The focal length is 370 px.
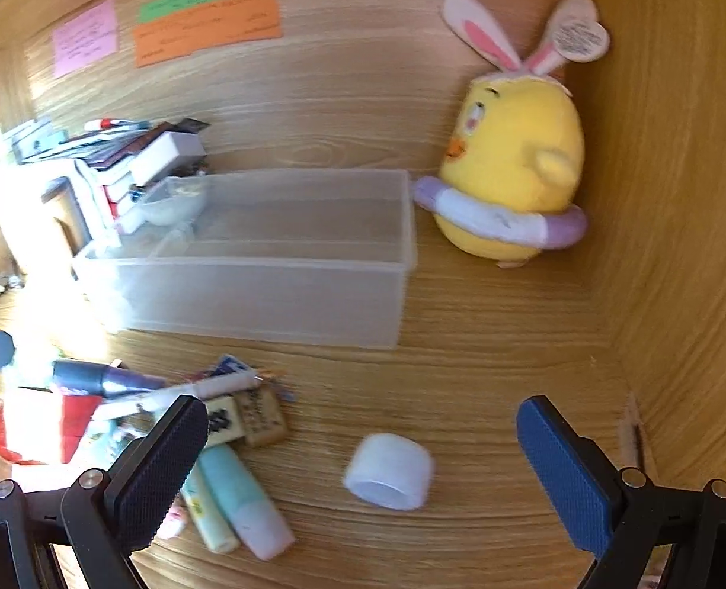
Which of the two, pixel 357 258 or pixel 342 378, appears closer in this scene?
pixel 342 378

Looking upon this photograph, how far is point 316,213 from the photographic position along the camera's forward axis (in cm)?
35.3

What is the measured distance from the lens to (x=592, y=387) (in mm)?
213

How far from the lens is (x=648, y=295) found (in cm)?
19.7

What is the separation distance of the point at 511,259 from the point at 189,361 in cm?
27.7

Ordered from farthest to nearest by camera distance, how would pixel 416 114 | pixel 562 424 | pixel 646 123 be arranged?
pixel 416 114
pixel 646 123
pixel 562 424

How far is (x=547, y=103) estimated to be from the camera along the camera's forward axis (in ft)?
0.74

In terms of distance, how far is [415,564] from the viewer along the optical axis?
139 mm

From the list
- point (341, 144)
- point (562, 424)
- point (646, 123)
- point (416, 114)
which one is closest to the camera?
point (562, 424)

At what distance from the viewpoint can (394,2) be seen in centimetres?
29.1

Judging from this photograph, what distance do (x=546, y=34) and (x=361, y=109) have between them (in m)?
0.22

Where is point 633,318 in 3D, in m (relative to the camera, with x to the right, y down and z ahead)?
(0.198, 0.017, 0.214)

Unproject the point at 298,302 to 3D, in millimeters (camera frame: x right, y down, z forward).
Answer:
(-40, 5, 228)

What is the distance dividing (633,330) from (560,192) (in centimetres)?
12.0

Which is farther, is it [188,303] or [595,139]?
[595,139]

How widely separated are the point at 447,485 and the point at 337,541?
0.07 m

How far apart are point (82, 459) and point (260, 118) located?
391 millimetres

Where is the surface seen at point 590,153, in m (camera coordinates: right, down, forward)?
(0.209, -0.131, 0.271)

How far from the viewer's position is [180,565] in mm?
131

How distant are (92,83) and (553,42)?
0.58 meters

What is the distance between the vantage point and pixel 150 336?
26.5 centimetres

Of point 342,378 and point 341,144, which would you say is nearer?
point 342,378

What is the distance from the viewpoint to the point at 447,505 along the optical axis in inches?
6.43
